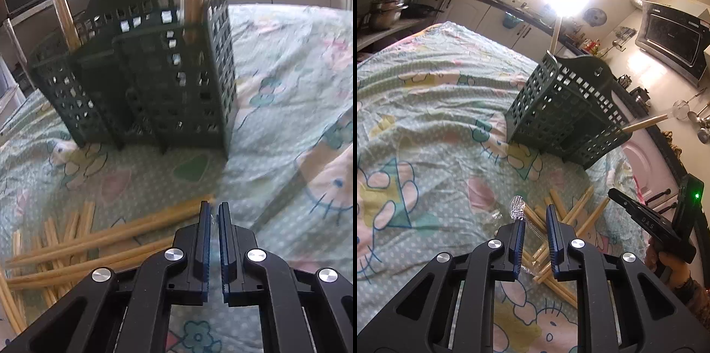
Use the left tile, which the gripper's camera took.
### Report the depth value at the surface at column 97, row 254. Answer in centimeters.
~15.8cm

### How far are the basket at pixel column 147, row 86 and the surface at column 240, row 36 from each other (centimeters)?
~25.6cm

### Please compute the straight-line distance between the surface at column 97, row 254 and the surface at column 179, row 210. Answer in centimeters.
~7.0cm

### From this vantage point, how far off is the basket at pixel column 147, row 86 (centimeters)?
~15.2cm

